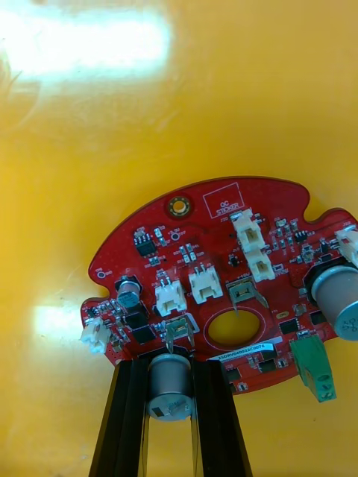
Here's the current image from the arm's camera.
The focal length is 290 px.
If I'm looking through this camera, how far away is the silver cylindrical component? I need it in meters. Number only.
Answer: 0.090
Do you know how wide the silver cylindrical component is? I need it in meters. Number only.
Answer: 0.014
